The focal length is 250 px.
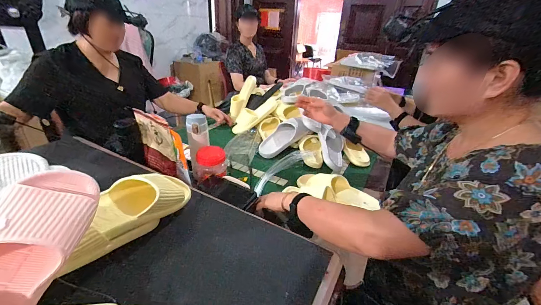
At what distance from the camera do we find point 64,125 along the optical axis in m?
1.071

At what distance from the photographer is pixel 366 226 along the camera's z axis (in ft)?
1.454

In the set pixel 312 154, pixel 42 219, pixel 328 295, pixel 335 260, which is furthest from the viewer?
pixel 312 154

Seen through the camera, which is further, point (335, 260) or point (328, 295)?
point (335, 260)

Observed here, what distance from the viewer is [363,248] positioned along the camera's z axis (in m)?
0.443

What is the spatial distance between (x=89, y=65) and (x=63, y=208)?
1.026m

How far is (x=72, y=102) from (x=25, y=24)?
1680 mm

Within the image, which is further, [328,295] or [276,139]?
[276,139]

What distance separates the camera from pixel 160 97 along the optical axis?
4.492 feet

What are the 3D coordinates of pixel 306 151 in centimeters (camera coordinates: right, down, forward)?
(14.4, -0.4, 100.0)

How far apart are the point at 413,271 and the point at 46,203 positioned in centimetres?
69.9

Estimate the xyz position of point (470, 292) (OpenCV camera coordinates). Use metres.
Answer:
(0.374, 0.262, 0.468)

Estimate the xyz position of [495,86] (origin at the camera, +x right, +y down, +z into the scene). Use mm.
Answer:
(384, -113, 428)

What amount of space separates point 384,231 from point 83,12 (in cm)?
126.3

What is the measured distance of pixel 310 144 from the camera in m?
1.141

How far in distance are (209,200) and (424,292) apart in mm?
524

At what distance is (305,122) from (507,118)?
0.623 meters

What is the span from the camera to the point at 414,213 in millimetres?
402

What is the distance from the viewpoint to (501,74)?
415mm

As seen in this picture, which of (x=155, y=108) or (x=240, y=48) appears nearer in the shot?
(x=155, y=108)

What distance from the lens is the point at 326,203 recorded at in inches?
20.05

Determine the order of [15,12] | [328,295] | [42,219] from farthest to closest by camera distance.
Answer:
[15,12]
[328,295]
[42,219]

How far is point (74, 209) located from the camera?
316mm
